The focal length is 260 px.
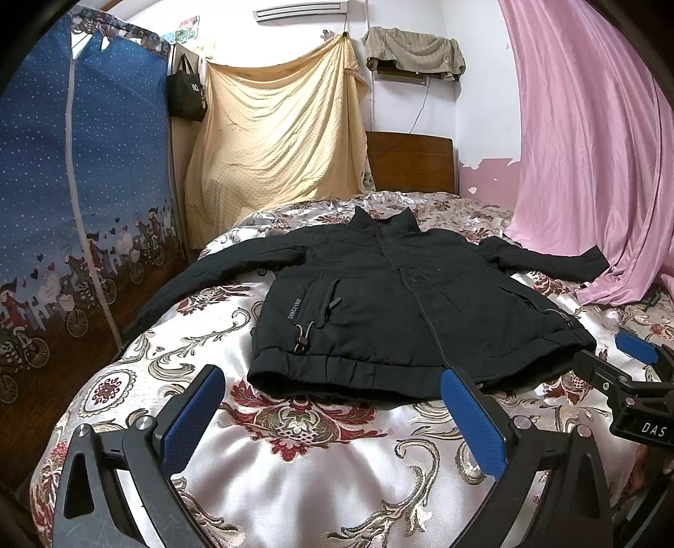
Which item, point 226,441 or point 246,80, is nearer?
point 226,441

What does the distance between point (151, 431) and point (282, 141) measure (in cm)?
166.2

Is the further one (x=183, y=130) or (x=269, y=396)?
(x=183, y=130)

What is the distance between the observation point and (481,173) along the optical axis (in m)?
1.469

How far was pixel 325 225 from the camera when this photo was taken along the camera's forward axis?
2.509 feet

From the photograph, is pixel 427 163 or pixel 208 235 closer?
pixel 208 235

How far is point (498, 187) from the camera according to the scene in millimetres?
1295

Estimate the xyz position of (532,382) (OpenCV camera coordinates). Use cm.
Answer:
(25.9, 11.4, 24.9)

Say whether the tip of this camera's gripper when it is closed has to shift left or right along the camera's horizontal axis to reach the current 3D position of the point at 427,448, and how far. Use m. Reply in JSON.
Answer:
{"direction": "right", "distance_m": 0.065}

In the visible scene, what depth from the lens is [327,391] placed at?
241 mm

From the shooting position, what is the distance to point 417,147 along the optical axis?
1.691 meters

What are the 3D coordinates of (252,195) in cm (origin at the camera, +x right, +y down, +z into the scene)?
(-44.1, -53.8, 130.1)

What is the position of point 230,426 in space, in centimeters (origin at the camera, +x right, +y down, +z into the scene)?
(-7.4, 9.5, 15.9)

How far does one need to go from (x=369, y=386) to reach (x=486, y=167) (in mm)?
1807

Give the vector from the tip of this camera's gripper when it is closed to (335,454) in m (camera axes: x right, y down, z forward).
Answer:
(0.002, 0.070, 0.017)

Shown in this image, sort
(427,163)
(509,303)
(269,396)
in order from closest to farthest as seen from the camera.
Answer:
(269,396), (509,303), (427,163)

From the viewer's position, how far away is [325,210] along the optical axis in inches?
42.40

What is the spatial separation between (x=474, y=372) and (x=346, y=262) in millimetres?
377

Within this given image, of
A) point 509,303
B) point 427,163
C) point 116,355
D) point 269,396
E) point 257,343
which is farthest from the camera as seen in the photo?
point 427,163

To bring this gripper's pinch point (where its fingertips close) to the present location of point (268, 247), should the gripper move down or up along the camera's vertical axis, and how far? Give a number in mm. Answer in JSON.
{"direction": "up", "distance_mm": 142}

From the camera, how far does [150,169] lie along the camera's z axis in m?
0.846

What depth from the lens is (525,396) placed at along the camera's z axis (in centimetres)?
23.9

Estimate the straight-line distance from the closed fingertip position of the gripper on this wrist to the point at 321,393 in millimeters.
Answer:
127

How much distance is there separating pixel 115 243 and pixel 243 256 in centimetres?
64.3

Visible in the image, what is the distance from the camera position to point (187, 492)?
9.8cm

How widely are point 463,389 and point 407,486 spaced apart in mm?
87

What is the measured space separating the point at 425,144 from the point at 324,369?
6.641ft
